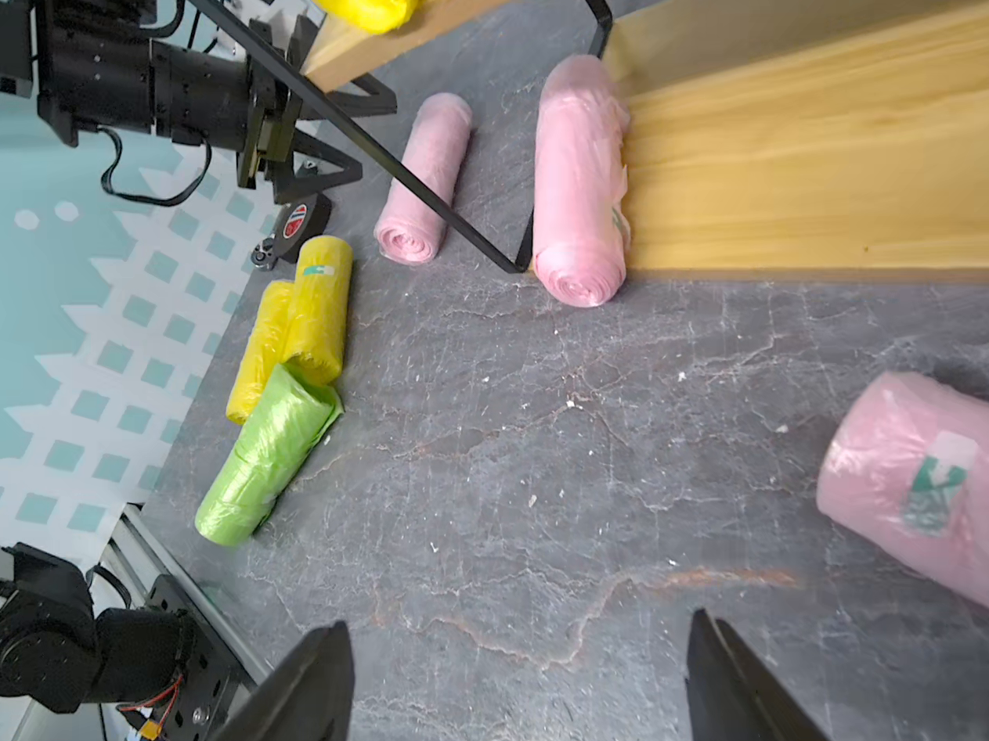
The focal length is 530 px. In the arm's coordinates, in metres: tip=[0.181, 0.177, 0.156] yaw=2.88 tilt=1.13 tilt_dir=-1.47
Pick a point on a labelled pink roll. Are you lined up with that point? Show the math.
Labelled pink roll: at (582, 232)
Spot straight below the gripper: (754, 693)
Offset right in the picture ~ -0.025 m
Offset up in the picture ~ 0.186 m
Picture right, in the arm's axes = (cos(yaw), sin(yaw)) = (cos(2.88), sin(2.88)) = (-0.966, 0.259)
Picture up, in the arm's axes = (-sin(yaw), cos(yaw)) = (-0.259, -0.966)
Move = offset right * picture right + offset up * picture up = -0.025 * (-0.966, 0.259) + 0.186 * (-0.259, -0.966) = (-0.024, -0.186) m
Target = tip + move = (0.181, 0.177) + (-0.024, -0.186) = (0.157, -0.009) m
Distance to move = sqrt((-0.024)**2 + (-0.186)**2) = 0.188 m
Lined up (within 0.02 m)? 0.188 >= 0.02, so no
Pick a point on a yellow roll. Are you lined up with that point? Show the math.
Yellow roll: at (322, 283)
Spot straight below the gripper: (754, 693)
Offset right in the picture ~ -0.299 m
Offset up in the picture ~ 0.303 m
Picture right, in the arm's axes = (cos(yaw), sin(yaw)) = (cos(2.88), sin(2.88)) = (-0.966, 0.259)
Picture up, in the arm's axes = (-sin(yaw), cos(yaw)) = (-0.259, -0.966)
Move = offset right * picture right + offset up * picture up = -0.299 * (-0.966, 0.259) + 0.303 * (-0.259, -0.966) = (0.210, -0.370) m
Target = tip + move = (0.181, 0.177) + (0.210, -0.370) = (0.391, -0.193) m
Distance to move = sqrt(0.210**2 + (-0.370)**2) = 0.425 m
Lined up (within 0.02 m)? 0.425 >= 0.02, so no
